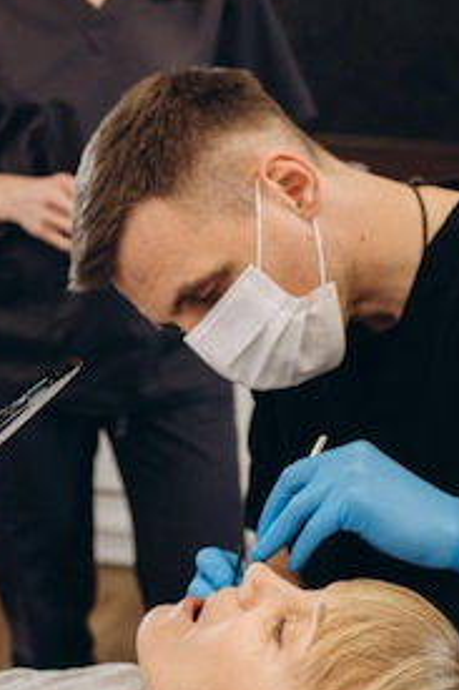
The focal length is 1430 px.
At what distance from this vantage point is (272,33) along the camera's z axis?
2.14 meters

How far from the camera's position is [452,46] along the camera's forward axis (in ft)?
10.7

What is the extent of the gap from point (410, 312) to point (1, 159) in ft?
2.89

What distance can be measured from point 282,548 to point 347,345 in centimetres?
23

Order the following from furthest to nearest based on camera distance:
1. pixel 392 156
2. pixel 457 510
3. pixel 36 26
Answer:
1. pixel 392 156
2. pixel 36 26
3. pixel 457 510

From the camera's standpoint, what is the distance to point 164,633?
1202 millimetres

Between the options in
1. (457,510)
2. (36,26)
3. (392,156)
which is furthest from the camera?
(392,156)

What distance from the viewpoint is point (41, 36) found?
201cm

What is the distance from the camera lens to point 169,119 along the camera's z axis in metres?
1.30

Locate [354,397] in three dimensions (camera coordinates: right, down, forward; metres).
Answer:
(0.12, 0.05, 1.41)

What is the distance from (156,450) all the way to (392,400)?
707mm

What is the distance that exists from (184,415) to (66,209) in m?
0.34

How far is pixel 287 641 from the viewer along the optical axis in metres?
1.16

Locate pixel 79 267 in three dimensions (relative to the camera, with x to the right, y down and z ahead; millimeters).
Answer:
(-140, -72, 1330)

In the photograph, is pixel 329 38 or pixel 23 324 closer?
pixel 23 324

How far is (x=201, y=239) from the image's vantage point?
1292mm

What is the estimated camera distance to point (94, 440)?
2069mm

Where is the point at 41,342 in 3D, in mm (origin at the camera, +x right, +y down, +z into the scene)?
(-267, -4, 2031)

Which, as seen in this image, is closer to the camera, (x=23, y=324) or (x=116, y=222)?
(x=116, y=222)

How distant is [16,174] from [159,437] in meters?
0.42

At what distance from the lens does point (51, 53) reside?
201 cm

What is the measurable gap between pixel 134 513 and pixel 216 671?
0.92 meters

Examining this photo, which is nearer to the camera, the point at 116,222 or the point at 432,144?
the point at 116,222
